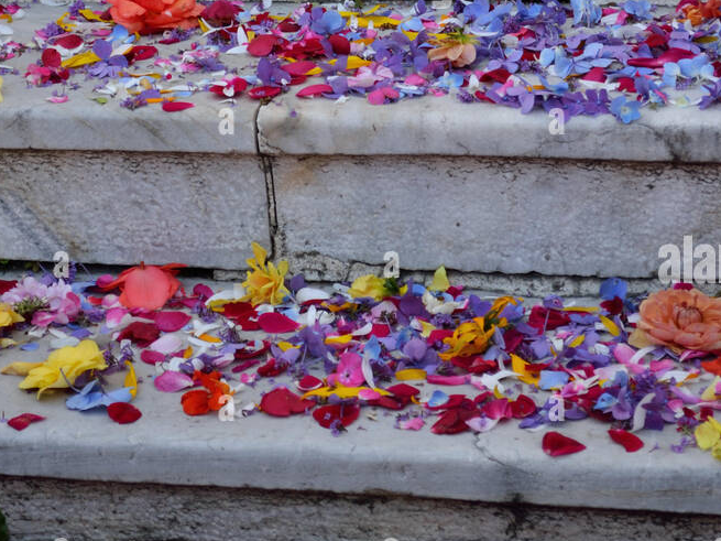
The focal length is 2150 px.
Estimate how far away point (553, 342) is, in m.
2.324
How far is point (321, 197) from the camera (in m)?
2.437
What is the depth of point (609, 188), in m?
2.381
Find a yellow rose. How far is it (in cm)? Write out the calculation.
Location: (58, 367)
Opposite edges: (3, 375), (101, 354)
Apparent size = √((101 − 3)² + (375 − 354)²) = 100 px
Actual size ≈ 10.6 cm
Distance = focal length × actual size ÷ apparent size = 2150 × 10.6 ÷ 100 = 227.9 cm
